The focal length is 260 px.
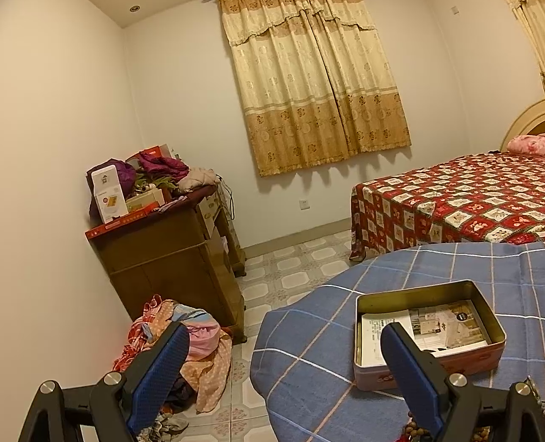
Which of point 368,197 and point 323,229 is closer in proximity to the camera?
point 368,197

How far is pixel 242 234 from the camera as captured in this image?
7.948 feet

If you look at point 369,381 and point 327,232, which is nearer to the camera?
point 369,381

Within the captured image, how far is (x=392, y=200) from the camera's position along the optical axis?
105.2 centimetres

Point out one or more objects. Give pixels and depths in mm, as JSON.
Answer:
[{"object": "wooden cabinet", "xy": [171, 265], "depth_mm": 1169}, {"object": "tin box", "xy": [429, 342], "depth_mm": 288}]

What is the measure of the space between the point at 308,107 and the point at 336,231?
119.4 centimetres

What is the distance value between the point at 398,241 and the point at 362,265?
0.67 m

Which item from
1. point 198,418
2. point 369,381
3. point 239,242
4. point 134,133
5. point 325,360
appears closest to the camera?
point 369,381

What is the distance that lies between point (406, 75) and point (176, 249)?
2.65 metres

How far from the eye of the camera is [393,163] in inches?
93.31

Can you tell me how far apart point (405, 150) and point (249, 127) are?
154.5cm

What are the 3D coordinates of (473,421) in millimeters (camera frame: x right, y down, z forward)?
(56, 54, 39)

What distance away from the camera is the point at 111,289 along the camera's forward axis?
1130mm

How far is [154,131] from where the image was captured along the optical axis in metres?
2.10

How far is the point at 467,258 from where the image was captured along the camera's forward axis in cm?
43.3

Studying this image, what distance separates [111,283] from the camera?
1.15m

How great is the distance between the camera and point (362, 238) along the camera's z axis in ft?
5.24

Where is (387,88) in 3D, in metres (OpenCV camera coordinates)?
(1.071, -1.313, 2.110)
